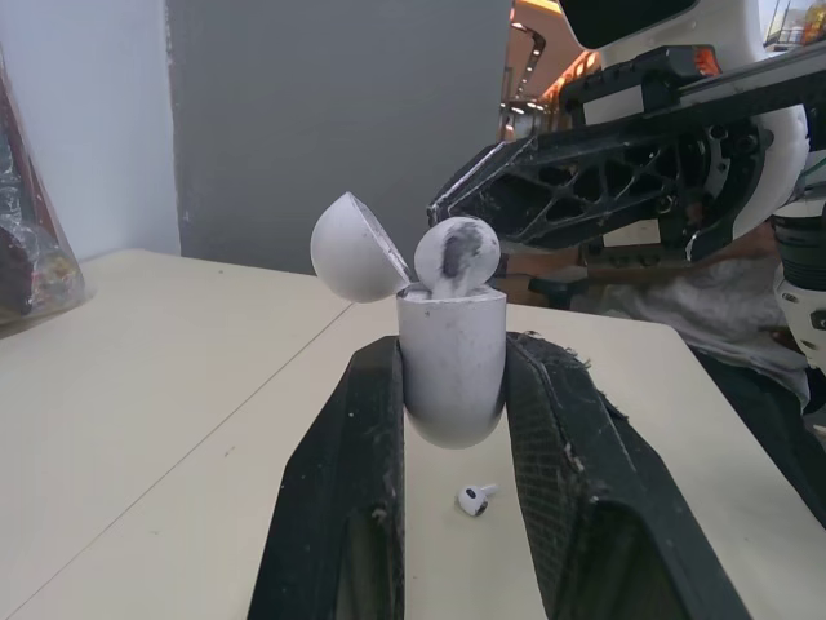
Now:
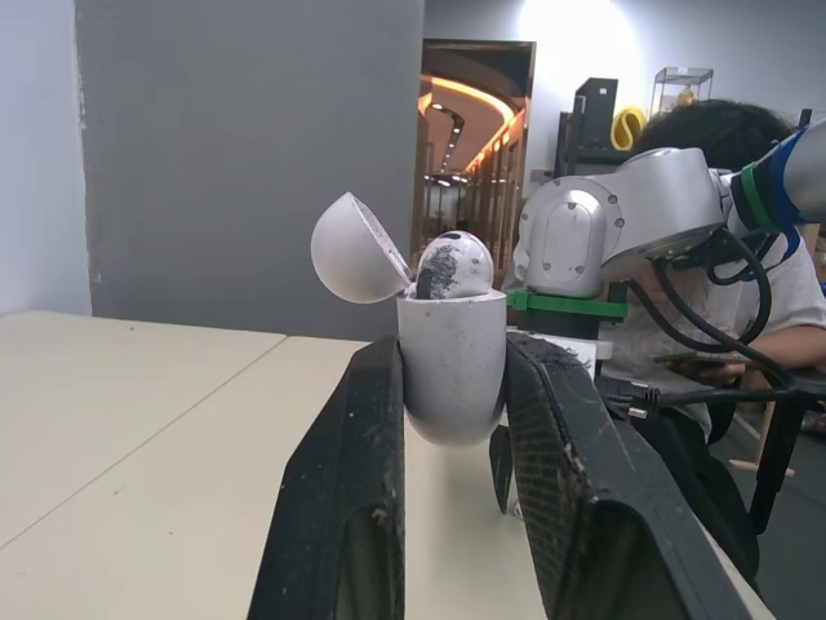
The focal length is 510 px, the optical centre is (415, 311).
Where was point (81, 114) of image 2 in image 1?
[168, 48]
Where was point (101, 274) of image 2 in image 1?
[188, 213]
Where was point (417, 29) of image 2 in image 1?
out of view
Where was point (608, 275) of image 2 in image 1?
moved
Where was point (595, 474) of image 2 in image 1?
on the gripper
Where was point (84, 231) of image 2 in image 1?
[171, 171]
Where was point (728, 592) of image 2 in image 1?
on the gripper
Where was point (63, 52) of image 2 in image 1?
out of view
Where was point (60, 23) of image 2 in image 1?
out of view
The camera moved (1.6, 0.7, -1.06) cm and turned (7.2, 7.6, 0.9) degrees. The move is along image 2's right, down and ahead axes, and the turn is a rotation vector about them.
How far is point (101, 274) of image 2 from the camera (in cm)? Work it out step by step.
Match in image 1: (188, 213)
Lens distortion: small
Without the rotation = (188, 213) rotated by (-7.2, -7.6, -0.9) degrees = (105, 278)
Disparity in x = 105 - 101 = 4 px, too small to triangulate
Depth by eye ~ 87.2 cm
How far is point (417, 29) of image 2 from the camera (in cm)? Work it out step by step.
Match in image 1: out of view, so can't triangulate
Depth by eye ~ 76.4 cm
